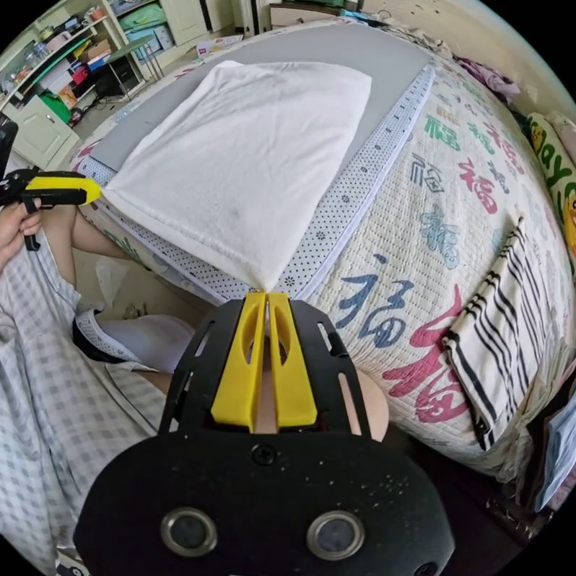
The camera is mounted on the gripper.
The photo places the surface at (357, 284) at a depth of 8.9 inches.
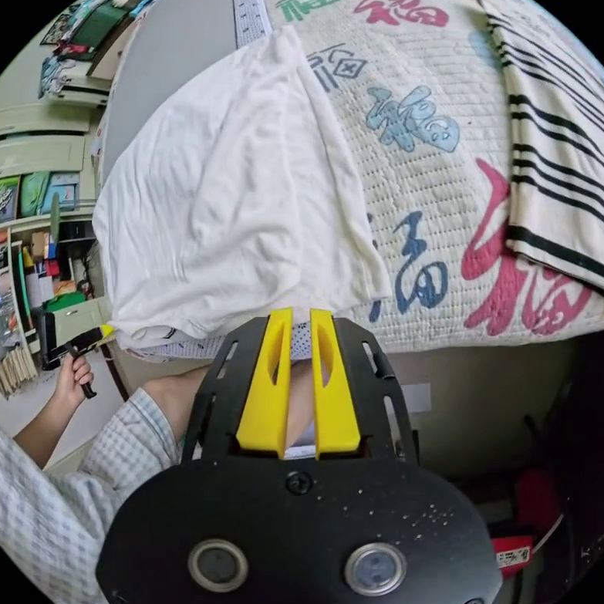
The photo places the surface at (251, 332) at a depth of 3.9 inches.
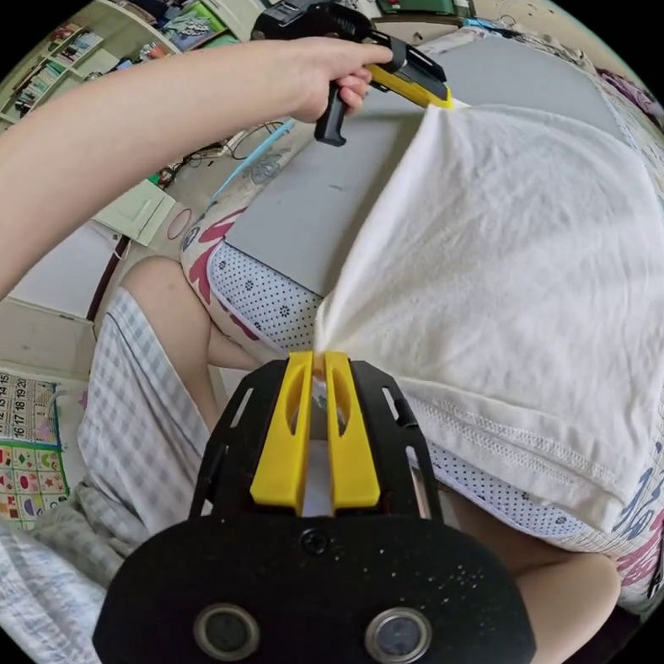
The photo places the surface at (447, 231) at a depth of 7.0 inches.
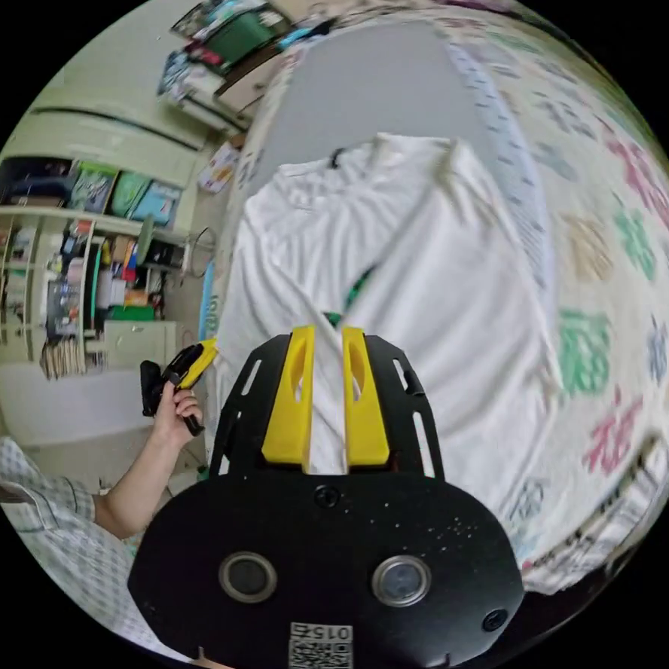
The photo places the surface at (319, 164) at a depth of 11.3 inches.
